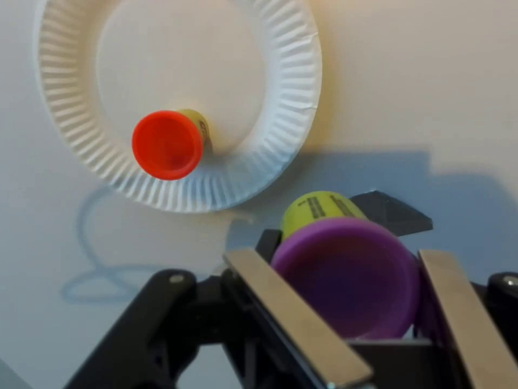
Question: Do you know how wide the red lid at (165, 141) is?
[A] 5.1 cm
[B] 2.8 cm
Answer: A

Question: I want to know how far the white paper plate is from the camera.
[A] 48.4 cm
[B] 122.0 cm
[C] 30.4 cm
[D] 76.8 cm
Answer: C

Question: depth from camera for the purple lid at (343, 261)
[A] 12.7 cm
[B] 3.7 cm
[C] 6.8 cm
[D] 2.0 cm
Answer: A

